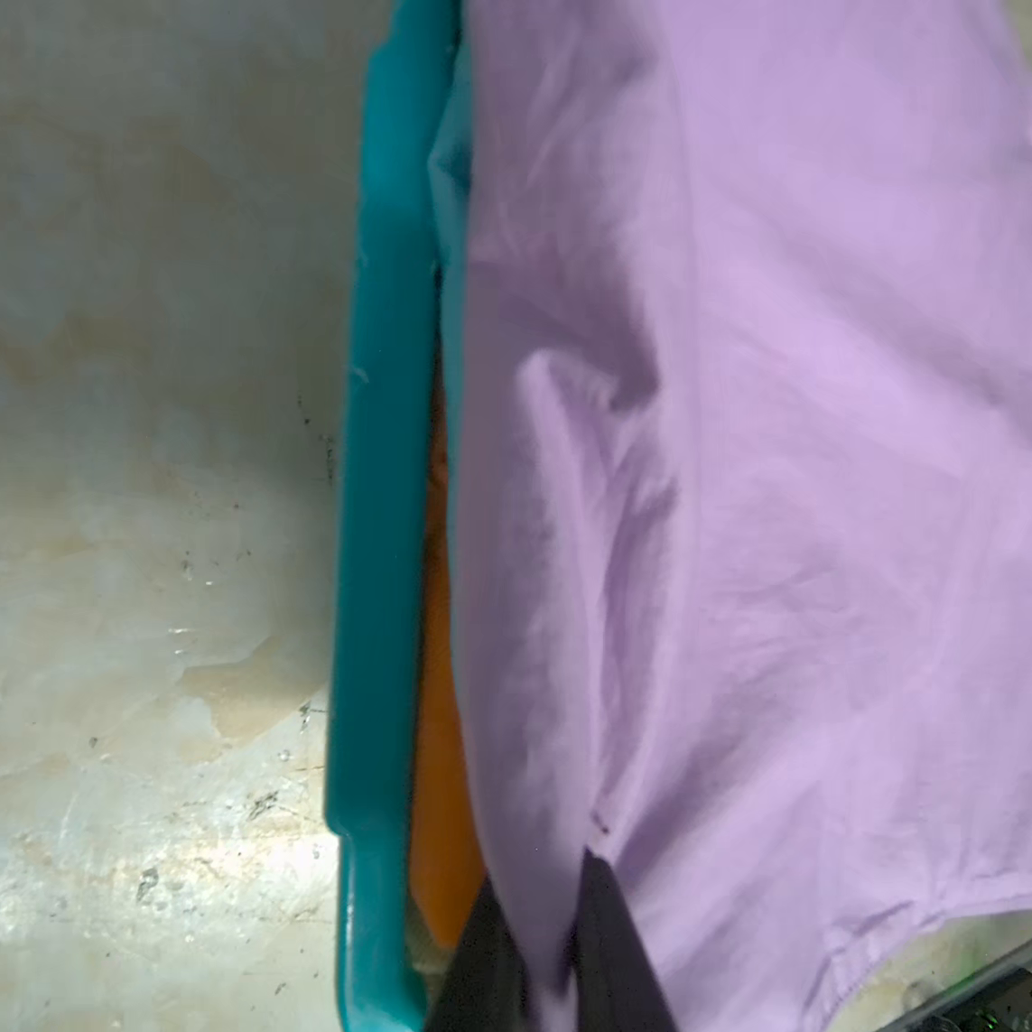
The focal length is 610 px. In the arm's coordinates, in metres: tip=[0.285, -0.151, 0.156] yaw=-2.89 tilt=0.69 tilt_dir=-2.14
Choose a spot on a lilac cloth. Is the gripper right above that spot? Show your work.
Lilac cloth: pixel (888, 408)
Spot straight below the gripper: (359, 682)
Offset right in the image ≈ 0.107 m
Offset up in the image ≈ 0.081 m
Image right, in the arm's axes = (cos(yaw), sin(yaw)) = (cos(-2.89), sin(-2.89)) = (-0.969, -0.249)
Image up, in the arm's axes = (-sin(yaw), cos(yaw)) = (0.249, -0.969)
Move = offset right * image right + offset up * image up = 0.107 * (-0.969, -0.249) + 0.081 * (0.249, -0.969) = (-0.084, -0.105) m
Target = tip + move = (0.285, -0.151) + (-0.084, -0.105) = (0.201, -0.256) m
Length of the move = sqrt((-0.084)^2 + (-0.105)^2) = 0.134 m
Lined up (within 0.02 m)? 0.134 >= 0.02, so no
